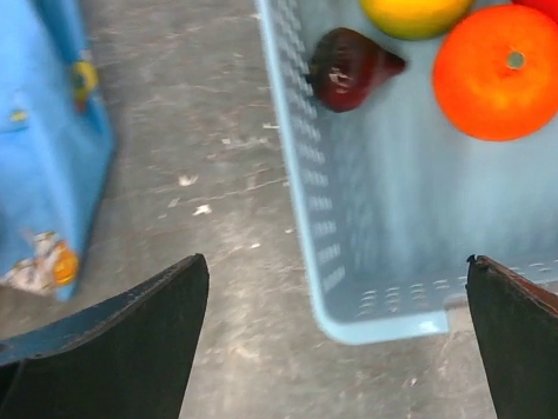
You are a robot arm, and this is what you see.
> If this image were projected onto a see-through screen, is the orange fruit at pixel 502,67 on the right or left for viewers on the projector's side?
right
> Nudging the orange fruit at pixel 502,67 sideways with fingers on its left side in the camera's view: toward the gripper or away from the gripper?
away from the gripper
